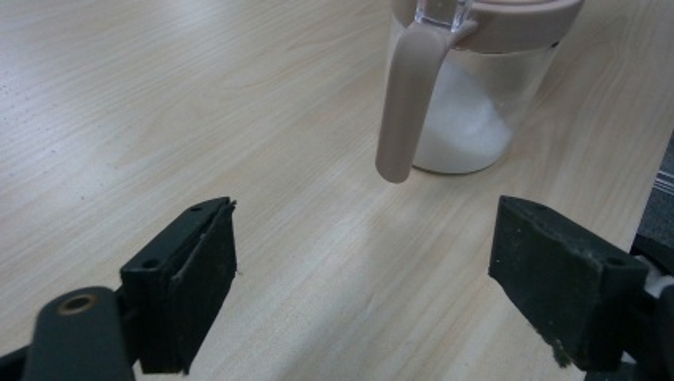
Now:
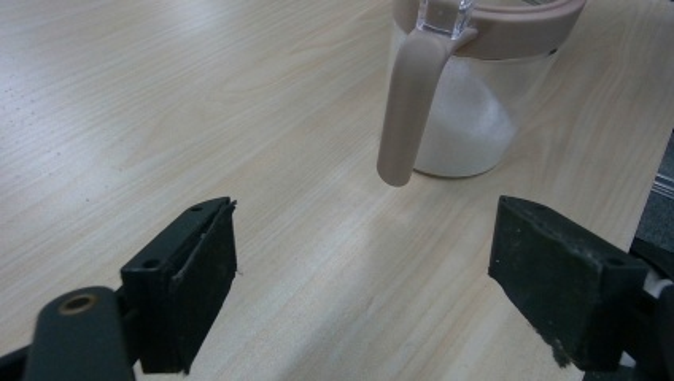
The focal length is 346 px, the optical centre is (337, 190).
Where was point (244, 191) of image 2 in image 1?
[241, 188]
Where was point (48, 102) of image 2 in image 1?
[43, 99]
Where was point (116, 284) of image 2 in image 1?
[115, 284]
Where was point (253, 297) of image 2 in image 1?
[250, 296]
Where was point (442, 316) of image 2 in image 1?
[442, 314]
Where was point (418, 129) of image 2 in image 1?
[417, 124]
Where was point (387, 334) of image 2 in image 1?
[386, 332]
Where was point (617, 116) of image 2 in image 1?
[618, 112]
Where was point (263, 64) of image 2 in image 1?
[260, 60]
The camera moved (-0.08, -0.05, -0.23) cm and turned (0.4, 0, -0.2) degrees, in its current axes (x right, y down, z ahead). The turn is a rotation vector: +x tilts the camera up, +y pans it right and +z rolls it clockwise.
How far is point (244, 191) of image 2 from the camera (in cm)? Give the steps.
In image 1: (241, 188)
Lens distortion: small
Corrected for the turn = (241, 188) rotated by (-0.4, 0, 0.2) degrees = (241, 190)
Parallax in x = 241 - 244 = -3 px, too small to triangulate
Estimated depth ~ 19.5 cm
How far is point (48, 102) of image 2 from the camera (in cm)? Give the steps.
In image 1: (43, 99)
Lens distortion: small
Corrected for the turn = (43, 99) rotated by (-0.4, 0, 0.2) degrees = (44, 101)
Parallax in x = 44 - 48 = -4 px, too small to triangulate
Estimated depth ~ 24.3 cm
